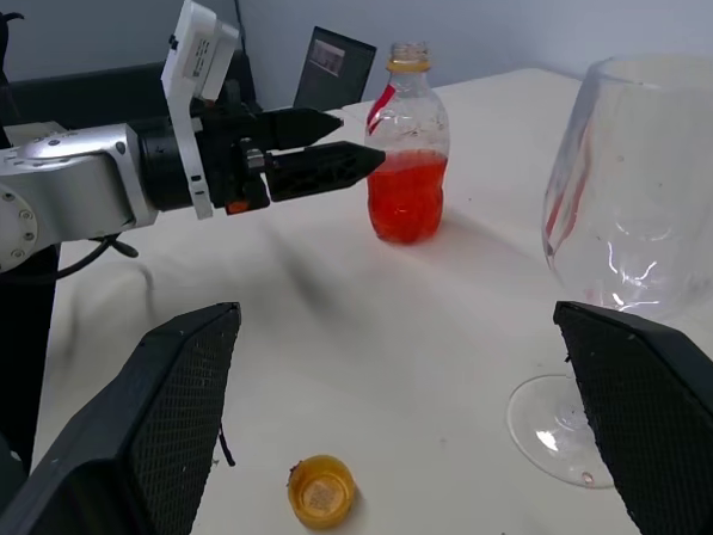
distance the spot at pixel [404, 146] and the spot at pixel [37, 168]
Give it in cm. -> about 23.0 cm
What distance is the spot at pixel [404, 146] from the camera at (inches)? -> about 13.6 in
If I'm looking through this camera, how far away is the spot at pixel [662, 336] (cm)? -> about 7.5 cm
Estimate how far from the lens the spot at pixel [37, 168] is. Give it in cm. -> about 24.5 cm
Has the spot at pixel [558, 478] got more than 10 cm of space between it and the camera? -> yes
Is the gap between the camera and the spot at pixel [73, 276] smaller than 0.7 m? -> yes
